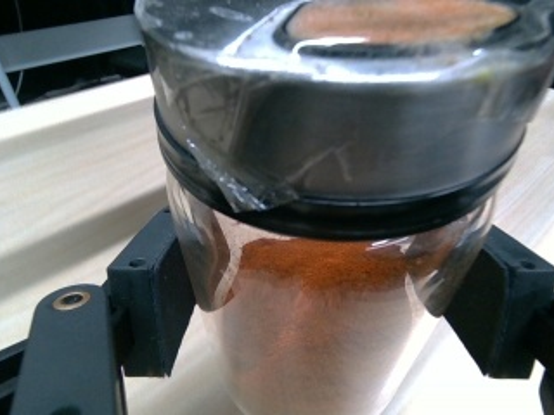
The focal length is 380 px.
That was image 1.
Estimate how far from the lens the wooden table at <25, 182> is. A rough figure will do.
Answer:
12 inches
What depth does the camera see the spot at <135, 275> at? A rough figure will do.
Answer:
3 inches
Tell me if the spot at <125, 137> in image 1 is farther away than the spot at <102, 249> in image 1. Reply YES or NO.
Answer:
YES
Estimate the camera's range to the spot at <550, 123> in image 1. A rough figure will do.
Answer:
15 inches
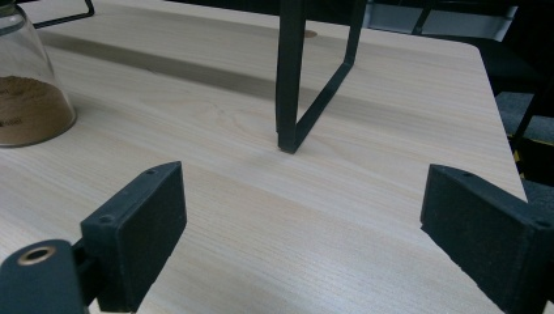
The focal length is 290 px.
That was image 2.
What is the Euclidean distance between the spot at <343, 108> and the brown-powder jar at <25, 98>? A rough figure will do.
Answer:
4 inches
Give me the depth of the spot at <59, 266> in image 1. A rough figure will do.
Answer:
9 inches
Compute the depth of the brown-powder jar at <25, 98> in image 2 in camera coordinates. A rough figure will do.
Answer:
3 inches
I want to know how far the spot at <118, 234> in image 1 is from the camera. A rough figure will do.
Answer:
10 inches
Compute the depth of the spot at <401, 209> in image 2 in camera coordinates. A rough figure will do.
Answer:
3 inches
